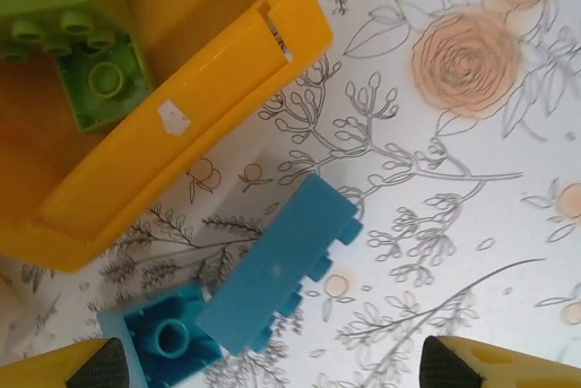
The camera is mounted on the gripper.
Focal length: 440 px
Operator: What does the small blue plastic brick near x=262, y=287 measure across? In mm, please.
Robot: Approximately 19 millimetres.
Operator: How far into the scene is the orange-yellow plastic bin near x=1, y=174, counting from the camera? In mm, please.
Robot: Approximately 145 millimetres.
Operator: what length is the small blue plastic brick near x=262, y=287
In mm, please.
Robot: Approximately 62 millimetres.
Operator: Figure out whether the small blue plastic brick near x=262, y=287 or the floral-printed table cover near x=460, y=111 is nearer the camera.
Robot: The small blue plastic brick.
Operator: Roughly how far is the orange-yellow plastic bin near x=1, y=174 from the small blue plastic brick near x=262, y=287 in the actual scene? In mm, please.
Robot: Approximately 94 millimetres.
